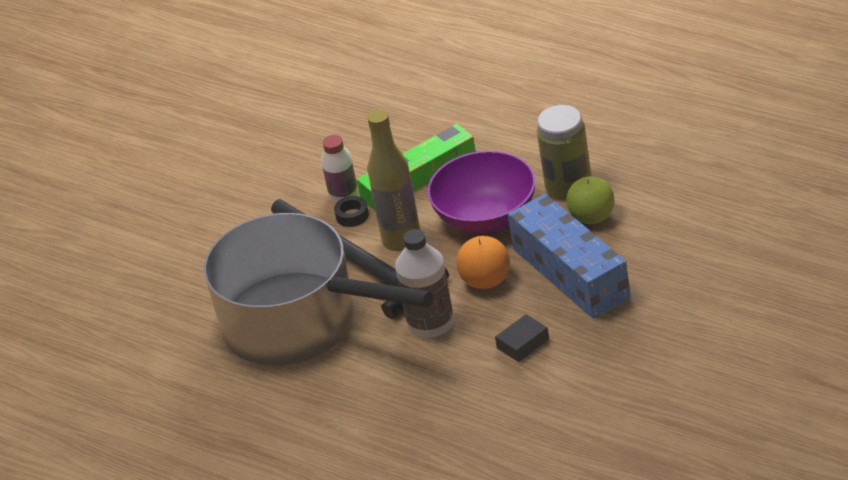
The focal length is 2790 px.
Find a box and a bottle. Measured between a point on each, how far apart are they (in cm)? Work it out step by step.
Box: at (522, 338), depth ≈ 386.8 cm
Bottle: at (424, 277), depth ≈ 385.9 cm
Offset across the image ≈ 16.0 cm
Depth offset = 386.8 − 385.9 = 0.9 cm
Distance = √(offset across the image² + depth offset²) = √(16.0² + 0.9²) = 16.0 cm
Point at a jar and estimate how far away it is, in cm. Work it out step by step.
Location: (562, 149)
Edges: (557, 105), (569, 188)
Size in pixels = √((569 − 557)² + (188 − 105)²) = 84 px
Physical size ≈ 12.4 cm
Distance from the camera = focal length × physical size ÷ size in pixels = 2790 × 12.4 ÷ 84 = 411.9 cm
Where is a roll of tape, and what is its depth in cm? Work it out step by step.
Location: (352, 217)
Edges: (334, 211), (368, 211)
Size in pixels = 368 − 334 = 34 px
Physical size ≈ 5.1 cm
Distance from the camera = focal length × physical size ÷ size in pixels = 2790 × 5.1 ÷ 34 = 418.5 cm
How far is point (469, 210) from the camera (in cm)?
412.4
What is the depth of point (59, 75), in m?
4.535
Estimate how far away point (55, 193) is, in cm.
430.2
